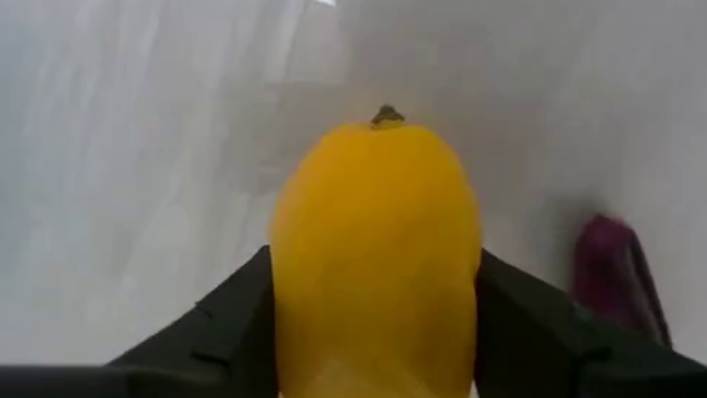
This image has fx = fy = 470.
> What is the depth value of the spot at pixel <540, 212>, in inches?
4.8
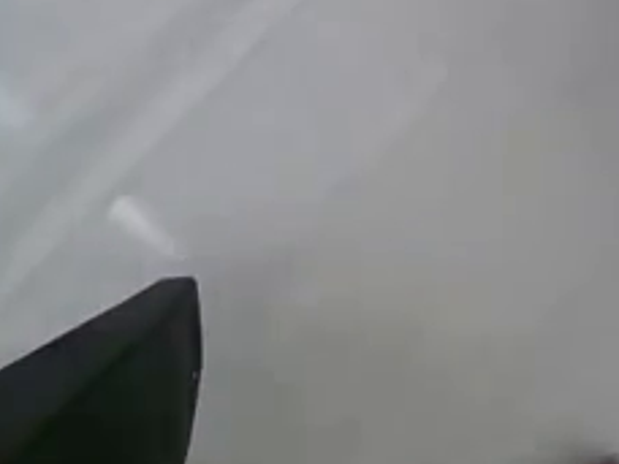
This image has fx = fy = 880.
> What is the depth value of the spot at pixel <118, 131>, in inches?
7.2
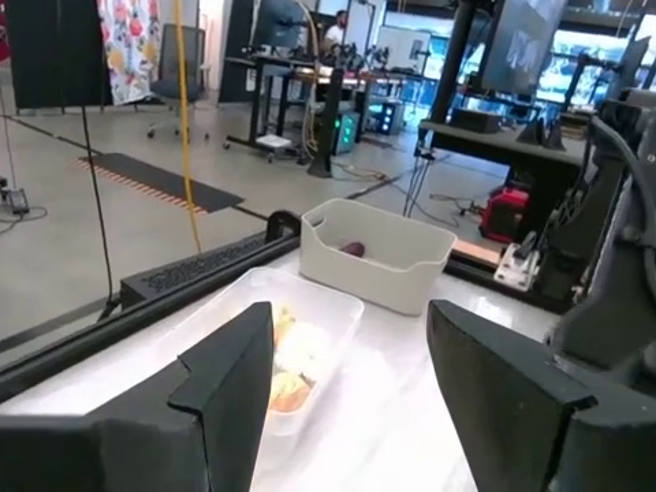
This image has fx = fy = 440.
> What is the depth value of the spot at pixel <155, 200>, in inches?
119.9
